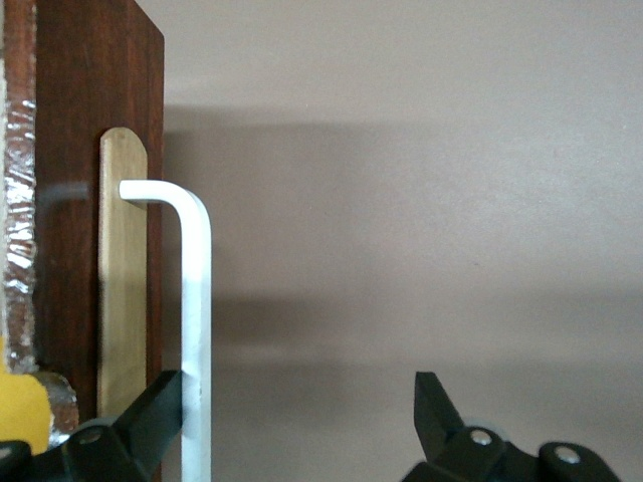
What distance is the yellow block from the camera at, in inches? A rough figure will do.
7 inches

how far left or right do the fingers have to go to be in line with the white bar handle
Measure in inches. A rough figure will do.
Left: 2 inches

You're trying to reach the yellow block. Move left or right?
Left

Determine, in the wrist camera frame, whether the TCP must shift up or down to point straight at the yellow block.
Down

